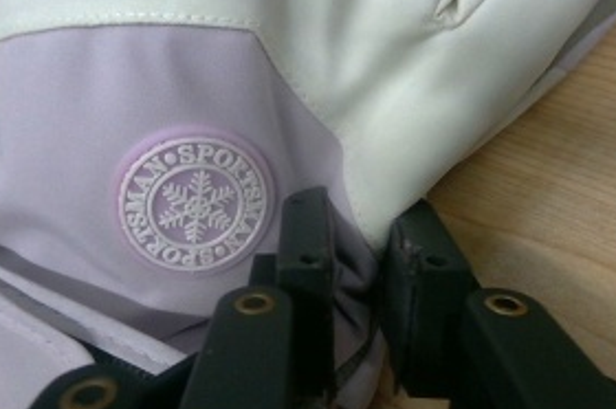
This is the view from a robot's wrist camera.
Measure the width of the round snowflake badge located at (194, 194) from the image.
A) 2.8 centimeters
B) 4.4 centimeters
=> A
